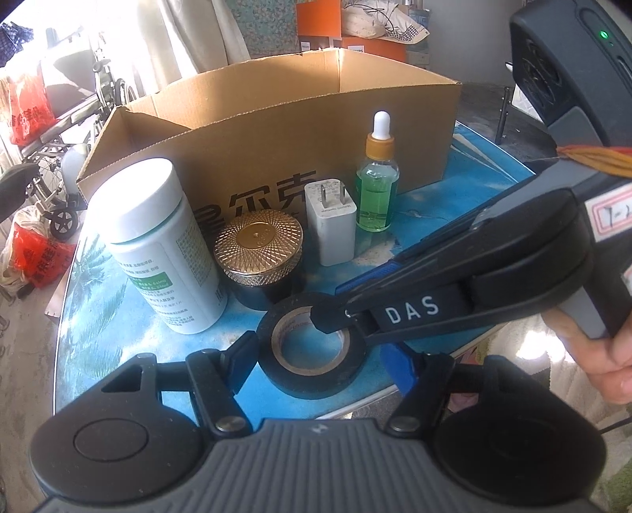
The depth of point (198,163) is 162 millimetres.
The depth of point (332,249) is 212 millimetres.
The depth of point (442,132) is 243 millimetres.
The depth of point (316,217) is 192 millimetres.
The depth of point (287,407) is 157 millimetres.
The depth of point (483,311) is 65 millimetres.
